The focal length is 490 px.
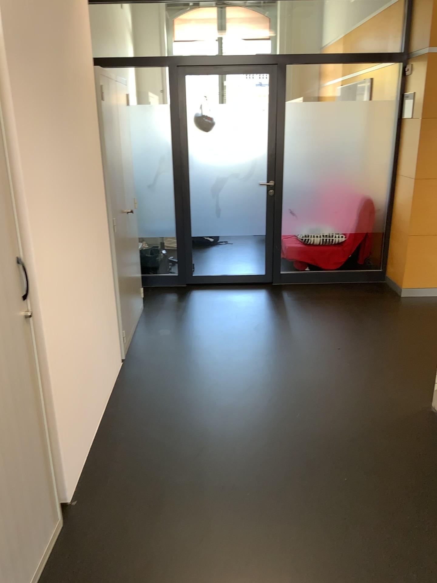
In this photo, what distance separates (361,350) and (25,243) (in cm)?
259

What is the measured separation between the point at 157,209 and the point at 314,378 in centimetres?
246

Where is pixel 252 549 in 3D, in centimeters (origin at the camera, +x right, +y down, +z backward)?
(14, 102, -187)

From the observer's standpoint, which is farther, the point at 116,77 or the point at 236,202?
the point at 236,202

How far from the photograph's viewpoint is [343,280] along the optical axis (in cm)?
486

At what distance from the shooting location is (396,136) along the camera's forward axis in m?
4.46

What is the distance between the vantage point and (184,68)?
439cm

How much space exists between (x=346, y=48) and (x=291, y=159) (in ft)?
3.99

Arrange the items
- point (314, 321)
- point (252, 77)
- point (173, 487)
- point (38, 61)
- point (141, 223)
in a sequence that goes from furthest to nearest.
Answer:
point (141, 223) > point (252, 77) > point (314, 321) > point (173, 487) > point (38, 61)

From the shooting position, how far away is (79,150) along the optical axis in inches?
97.1

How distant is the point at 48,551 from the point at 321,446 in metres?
1.34

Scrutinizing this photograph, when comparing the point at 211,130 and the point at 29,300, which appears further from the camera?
the point at 211,130

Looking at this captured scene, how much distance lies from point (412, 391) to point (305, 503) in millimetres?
1196

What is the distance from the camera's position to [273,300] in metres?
4.48

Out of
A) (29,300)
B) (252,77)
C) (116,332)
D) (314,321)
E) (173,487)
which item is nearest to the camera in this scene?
(29,300)

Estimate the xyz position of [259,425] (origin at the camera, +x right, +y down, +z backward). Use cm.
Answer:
(23, 77, -265)

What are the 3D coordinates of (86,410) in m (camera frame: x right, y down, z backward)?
(-0.67, 0.64, -2.47)

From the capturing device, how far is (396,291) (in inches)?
183

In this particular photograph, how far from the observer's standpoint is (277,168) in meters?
4.64

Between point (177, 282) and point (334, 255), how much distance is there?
159cm

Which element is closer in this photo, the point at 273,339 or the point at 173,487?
the point at 173,487

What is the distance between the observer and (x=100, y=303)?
9.29 ft

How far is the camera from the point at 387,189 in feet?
15.3
